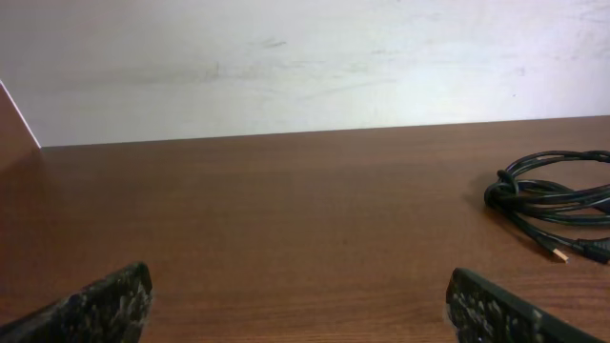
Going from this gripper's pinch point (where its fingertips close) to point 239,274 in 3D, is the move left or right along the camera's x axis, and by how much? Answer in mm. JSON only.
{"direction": "left", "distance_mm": 67}

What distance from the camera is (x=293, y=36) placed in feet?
1.775

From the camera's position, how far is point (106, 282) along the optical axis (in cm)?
7.5

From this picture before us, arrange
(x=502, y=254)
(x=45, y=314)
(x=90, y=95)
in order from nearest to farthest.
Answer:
(x=45, y=314) < (x=502, y=254) < (x=90, y=95)

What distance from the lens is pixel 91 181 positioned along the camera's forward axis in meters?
0.511

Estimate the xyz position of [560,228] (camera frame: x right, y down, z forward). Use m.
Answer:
(0.289, 0.063, 0.347)

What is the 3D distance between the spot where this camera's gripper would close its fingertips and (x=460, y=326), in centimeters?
4.8

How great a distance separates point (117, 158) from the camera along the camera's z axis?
1.902 ft

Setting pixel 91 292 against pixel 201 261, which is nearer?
pixel 91 292

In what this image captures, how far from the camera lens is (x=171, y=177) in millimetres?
506

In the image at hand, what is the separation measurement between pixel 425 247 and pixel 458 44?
40.1 centimetres

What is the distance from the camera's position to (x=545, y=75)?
1.886 feet

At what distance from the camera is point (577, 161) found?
1.531ft

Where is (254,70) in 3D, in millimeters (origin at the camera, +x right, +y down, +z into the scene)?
(-96, -189, 571)

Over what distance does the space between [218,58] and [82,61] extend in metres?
0.252

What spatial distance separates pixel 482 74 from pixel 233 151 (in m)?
0.486

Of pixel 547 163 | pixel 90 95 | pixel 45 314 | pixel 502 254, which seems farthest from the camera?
pixel 90 95

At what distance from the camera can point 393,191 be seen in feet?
1.414

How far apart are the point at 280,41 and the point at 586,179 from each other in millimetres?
512

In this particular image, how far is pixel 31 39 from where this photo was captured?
1.780ft

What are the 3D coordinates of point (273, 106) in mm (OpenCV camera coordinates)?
(-64, -129, 607)

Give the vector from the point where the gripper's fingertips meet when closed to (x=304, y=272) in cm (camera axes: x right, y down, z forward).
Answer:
(0.0, 7.0, 22.2)

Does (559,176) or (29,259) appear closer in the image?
(29,259)

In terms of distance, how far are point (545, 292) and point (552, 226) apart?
107 mm

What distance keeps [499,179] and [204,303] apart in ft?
1.263

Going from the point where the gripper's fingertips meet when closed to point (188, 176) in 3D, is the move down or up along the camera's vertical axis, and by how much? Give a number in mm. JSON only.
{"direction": "up", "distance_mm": 26}

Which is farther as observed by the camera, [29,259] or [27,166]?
[27,166]
